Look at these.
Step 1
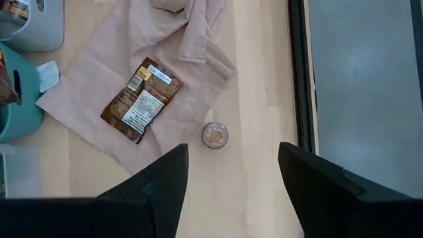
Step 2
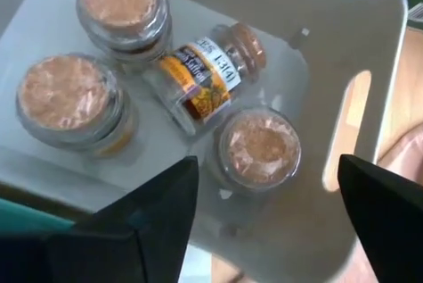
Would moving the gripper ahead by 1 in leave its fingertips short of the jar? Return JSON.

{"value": true}

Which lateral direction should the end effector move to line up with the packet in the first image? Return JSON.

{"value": "left"}

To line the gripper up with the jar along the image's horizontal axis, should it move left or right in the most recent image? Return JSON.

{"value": "left"}

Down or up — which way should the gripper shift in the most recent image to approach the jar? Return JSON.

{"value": "up"}

